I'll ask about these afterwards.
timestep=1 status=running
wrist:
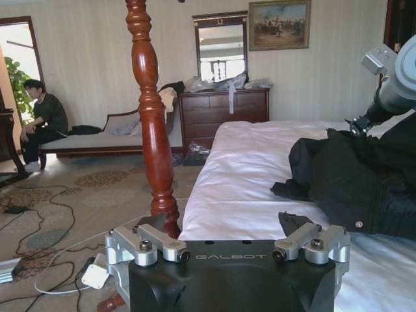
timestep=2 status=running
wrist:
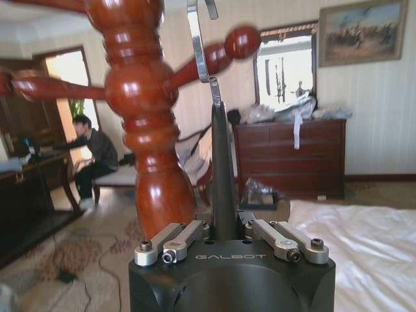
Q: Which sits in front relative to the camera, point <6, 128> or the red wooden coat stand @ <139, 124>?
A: Comparing point <6, 128> with the red wooden coat stand @ <139, 124>, the nearer to the camera is the red wooden coat stand @ <139, 124>.
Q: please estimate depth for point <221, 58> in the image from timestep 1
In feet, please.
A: From the look of it, point <221, 58> in the image from timestep 1 is 11.8 ft from the camera.
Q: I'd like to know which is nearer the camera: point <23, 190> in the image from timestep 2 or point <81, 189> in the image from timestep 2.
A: Comparing point <23, 190> in the image from timestep 2 with point <81, 189> in the image from timestep 2, the nearer to the camera is point <23, 190> in the image from timestep 2.
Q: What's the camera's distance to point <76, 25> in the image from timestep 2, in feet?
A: The distance between the camera and point <76, 25> in the image from timestep 2 comes out to 11.8 ft.
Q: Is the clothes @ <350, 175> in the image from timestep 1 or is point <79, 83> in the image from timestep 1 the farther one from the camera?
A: Of the clothes @ <350, 175> in the image from timestep 1 and point <79, 83> in the image from timestep 1, the more remote from the camera is point <79, 83> in the image from timestep 1.
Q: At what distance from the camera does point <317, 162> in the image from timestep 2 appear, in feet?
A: Point <317, 162> in the image from timestep 2 lies at roughly 9.1 ft from the camera.
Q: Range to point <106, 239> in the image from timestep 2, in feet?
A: Point <106, 239> in the image from timestep 2 has a depth from the camera of 8.3 ft.
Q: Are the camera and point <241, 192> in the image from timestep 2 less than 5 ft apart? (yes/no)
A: No
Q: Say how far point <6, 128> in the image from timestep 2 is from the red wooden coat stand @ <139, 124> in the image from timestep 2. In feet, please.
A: Taking depth into account, point <6, 128> in the image from timestep 2 and the red wooden coat stand @ <139, 124> in the image from timestep 2 are 14.1 ft apart.
